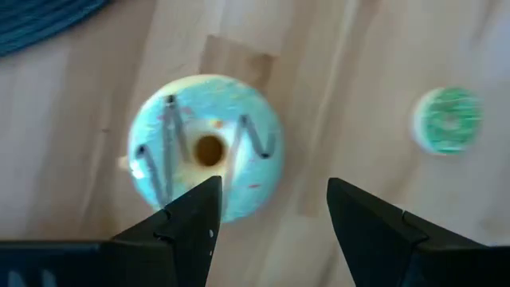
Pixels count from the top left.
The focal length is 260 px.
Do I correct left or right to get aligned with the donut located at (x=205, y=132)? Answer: left
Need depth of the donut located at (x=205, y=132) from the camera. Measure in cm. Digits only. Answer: 13.8
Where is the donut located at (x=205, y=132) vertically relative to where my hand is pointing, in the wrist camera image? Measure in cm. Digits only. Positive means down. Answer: -1.5
